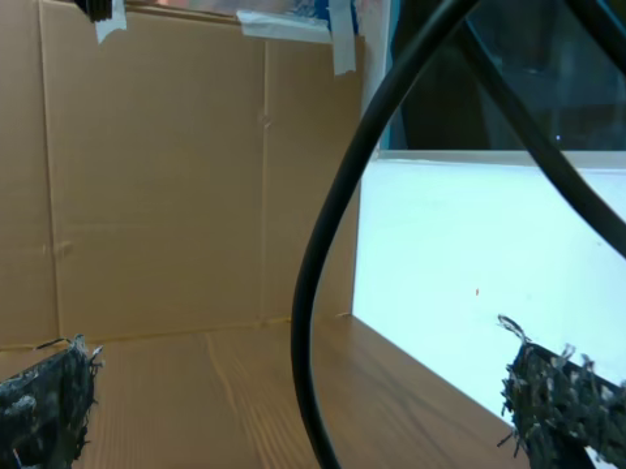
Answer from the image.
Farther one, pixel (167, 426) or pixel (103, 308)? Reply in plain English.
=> Pixel (103, 308) is further.
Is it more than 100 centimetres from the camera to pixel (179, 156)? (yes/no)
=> no
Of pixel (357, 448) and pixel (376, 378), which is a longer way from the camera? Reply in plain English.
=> My answer is pixel (376, 378).
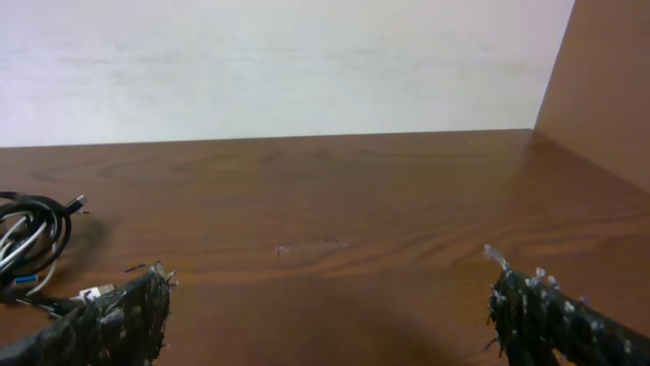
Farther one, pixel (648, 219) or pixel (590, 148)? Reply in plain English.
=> Pixel (590, 148) is further.
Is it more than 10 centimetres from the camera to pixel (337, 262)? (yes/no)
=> yes
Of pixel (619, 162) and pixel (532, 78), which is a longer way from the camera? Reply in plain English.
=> My answer is pixel (532, 78).
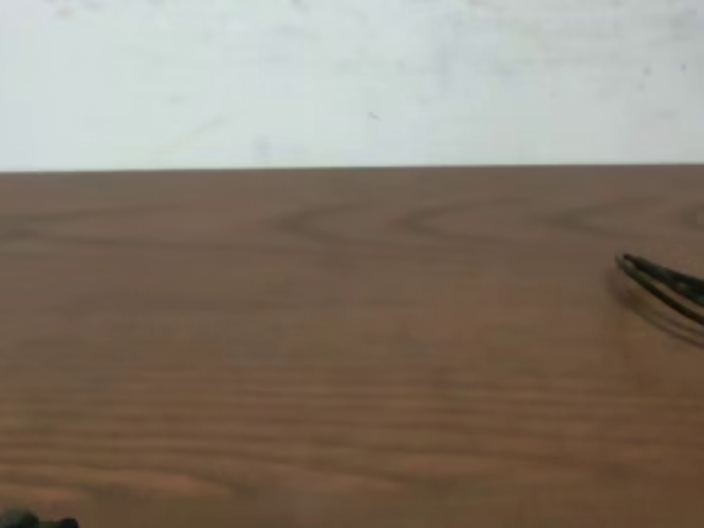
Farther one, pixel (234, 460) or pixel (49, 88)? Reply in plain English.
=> Pixel (49, 88) is further.
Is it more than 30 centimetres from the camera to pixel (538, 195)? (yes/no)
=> yes
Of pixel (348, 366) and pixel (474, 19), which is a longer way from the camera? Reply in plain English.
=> My answer is pixel (474, 19).
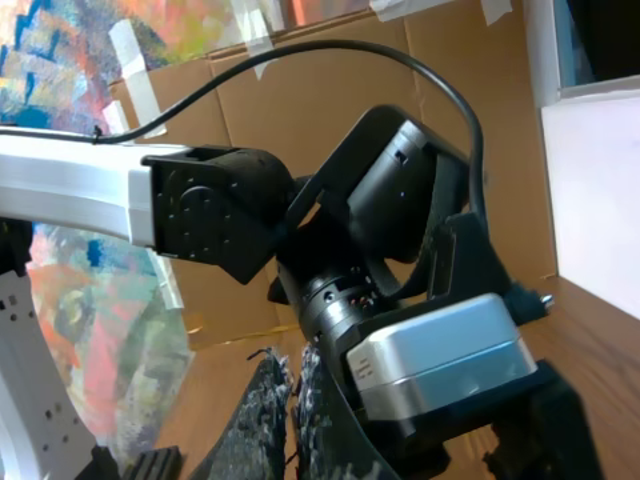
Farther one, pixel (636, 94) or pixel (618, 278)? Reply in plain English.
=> Pixel (618, 278) is further.
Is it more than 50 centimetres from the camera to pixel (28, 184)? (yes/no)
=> no
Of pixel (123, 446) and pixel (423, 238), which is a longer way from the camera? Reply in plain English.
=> My answer is pixel (123, 446).
